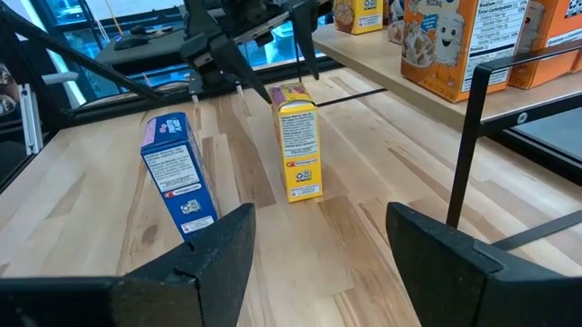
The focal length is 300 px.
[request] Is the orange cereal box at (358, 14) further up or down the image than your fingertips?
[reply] Up
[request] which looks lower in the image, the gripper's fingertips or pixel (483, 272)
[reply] Pixel (483, 272)
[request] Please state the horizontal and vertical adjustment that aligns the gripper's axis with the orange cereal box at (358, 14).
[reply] Right 7.3cm; up 10.6cm
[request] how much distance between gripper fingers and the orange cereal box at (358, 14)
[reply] About 37.3cm
